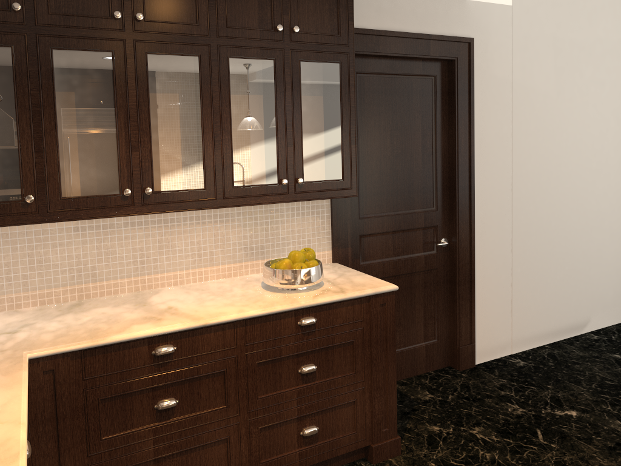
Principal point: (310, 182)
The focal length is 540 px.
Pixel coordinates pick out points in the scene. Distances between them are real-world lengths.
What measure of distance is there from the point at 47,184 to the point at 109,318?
2.08ft

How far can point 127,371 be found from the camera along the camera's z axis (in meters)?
2.16

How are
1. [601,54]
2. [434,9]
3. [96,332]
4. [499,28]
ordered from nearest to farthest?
1. [96,332]
2. [434,9]
3. [499,28]
4. [601,54]

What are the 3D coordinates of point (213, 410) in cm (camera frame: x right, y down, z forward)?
(-42, 100, 234)

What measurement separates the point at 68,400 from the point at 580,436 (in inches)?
103

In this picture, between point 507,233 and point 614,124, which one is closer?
point 507,233

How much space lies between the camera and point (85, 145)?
233cm

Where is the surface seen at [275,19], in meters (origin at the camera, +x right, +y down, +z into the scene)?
(-0.18, -0.82, 2.70)

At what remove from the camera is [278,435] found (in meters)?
2.50

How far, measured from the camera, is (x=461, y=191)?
373 cm

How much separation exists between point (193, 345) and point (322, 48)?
5.27 ft

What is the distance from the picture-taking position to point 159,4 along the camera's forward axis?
2.44m

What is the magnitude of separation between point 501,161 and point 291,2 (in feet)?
6.72

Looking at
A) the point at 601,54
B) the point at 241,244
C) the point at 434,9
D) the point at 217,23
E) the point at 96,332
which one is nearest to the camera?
the point at 96,332

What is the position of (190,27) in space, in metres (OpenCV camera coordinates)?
(-0.56, -0.72, 2.50)

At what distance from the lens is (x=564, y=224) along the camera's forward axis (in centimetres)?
426

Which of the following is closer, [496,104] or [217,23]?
[217,23]

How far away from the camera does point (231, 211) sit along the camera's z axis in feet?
9.72

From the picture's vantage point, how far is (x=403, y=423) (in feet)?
10.2

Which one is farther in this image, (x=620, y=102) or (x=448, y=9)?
(x=620, y=102)

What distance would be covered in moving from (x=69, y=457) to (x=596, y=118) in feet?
14.1

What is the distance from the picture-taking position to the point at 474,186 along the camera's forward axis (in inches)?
148

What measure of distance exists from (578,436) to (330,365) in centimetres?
150
